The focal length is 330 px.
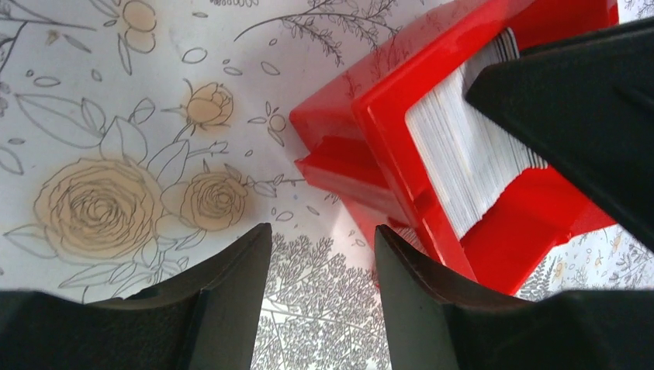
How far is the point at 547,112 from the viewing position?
0.301 ft

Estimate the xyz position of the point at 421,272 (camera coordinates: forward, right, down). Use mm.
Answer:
(91, 26, 24)

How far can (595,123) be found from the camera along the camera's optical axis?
0.086 meters

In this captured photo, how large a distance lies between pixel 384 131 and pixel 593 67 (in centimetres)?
5.5

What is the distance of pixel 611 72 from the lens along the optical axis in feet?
0.266

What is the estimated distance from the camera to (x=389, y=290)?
118mm

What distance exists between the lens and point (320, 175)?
0.452 feet

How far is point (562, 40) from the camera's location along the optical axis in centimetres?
10.5

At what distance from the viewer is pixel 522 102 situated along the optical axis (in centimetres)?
9.5

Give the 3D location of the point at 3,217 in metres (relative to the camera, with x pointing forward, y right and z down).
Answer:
(0.110, -0.108, 0.011)

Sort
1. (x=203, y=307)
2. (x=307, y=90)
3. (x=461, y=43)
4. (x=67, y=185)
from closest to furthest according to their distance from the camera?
(x=203, y=307), (x=461, y=43), (x=67, y=185), (x=307, y=90)

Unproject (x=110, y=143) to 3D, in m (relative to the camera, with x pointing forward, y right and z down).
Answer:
(0.121, -0.079, -0.015)

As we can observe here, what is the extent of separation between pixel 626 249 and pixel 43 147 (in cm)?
52.3

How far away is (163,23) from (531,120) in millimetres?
129

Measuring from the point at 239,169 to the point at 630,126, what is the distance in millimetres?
131

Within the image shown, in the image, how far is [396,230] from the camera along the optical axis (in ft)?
0.421

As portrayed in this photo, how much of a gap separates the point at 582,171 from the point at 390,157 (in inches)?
2.10

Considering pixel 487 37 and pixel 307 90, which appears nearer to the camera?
pixel 487 37

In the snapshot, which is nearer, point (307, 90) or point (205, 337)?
point (205, 337)

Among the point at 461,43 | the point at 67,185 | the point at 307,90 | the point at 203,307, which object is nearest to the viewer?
the point at 203,307

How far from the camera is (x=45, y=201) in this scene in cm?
11.5

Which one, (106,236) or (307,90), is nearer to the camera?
(106,236)

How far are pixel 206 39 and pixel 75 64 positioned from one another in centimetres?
4.5
